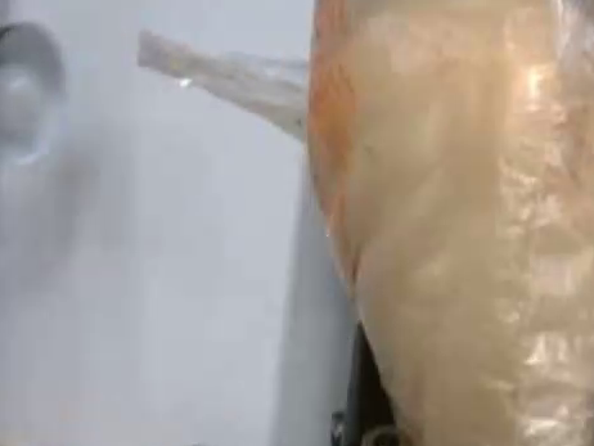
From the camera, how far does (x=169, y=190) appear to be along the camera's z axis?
888 mm

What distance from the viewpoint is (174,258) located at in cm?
87.7

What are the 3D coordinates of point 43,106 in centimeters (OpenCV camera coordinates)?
(-29.8, -10.2, 83.4)

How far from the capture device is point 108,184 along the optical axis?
3.091ft

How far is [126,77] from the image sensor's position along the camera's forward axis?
0.94 m

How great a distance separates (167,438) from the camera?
0.86 meters

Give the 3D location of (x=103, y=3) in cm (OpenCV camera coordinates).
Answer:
(-26.1, -22.6, 96.1)

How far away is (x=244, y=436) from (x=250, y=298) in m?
0.13

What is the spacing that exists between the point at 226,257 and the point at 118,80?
0.26 metres

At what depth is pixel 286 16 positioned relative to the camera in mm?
807

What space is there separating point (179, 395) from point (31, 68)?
342 mm

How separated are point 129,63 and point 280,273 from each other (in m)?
0.32

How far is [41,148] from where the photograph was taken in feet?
2.75

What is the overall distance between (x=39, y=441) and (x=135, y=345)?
0.21 meters

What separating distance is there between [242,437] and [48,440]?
0.34 m

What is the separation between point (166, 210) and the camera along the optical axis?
34.95 inches

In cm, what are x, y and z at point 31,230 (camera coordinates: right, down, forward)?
(-38.3, 1.3, 101.2)

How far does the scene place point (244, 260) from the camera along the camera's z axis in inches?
32.24
